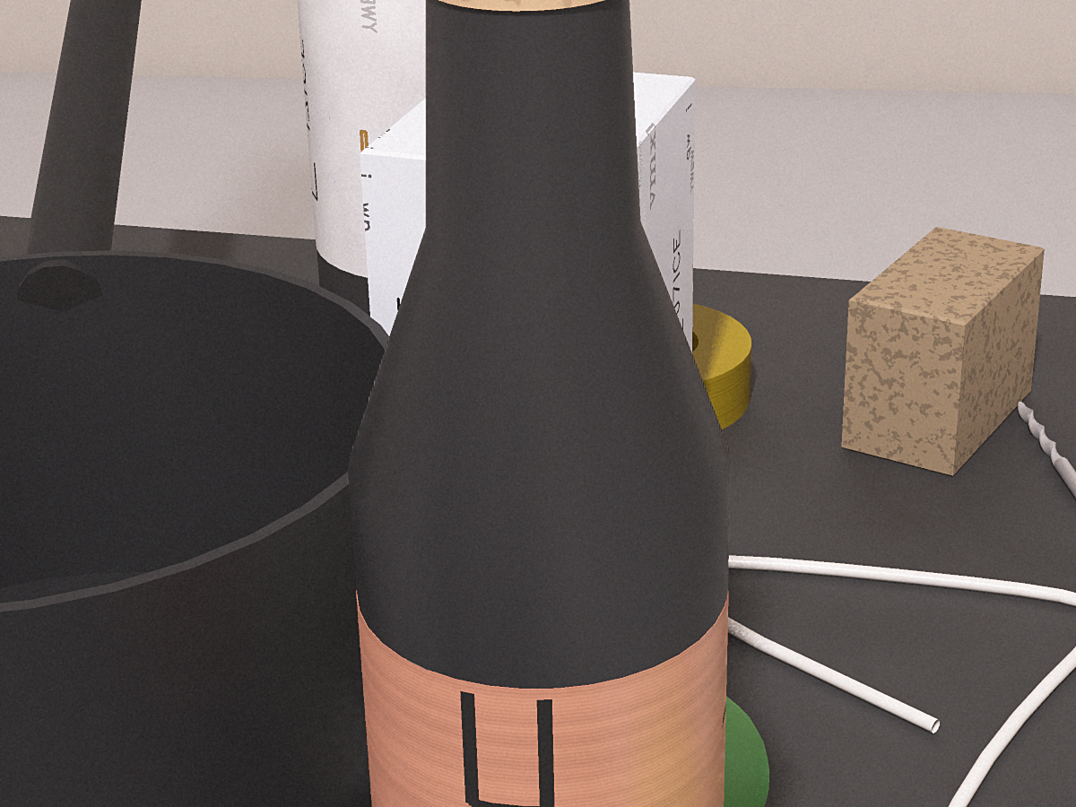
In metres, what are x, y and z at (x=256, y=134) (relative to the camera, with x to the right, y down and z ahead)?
(-0.428, -0.409, 3.132)

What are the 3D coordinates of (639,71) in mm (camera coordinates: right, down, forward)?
(163, -533, 3295)

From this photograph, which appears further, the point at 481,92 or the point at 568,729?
the point at 568,729

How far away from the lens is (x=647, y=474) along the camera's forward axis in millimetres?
299

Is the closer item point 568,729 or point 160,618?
point 568,729

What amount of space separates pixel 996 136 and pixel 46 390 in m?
2.678

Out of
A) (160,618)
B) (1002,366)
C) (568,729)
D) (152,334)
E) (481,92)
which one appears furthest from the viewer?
(1002,366)

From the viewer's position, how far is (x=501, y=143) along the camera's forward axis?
284 mm

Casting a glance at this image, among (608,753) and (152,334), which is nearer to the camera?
(608,753)

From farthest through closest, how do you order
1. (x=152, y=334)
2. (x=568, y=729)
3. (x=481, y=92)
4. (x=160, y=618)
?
(x=152, y=334)
(x=160, y=618)
(x=568, y=729)
(x=481, y=92)

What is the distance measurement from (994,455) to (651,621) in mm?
324

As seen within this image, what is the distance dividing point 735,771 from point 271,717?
0.318ft

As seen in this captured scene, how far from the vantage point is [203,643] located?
1.268 ft

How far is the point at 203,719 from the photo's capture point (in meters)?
0.394

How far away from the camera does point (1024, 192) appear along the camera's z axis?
284.6 centimetres

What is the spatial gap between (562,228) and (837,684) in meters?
0.243

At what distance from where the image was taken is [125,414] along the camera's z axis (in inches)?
20.94

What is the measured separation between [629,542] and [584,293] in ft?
0.121

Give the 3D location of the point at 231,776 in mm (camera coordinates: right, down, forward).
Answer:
(-60, 73, 404)

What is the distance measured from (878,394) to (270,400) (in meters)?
0.186

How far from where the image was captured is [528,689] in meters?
0.306

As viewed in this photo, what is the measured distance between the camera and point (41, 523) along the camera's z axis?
543 mm

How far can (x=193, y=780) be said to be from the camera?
1.307 ft
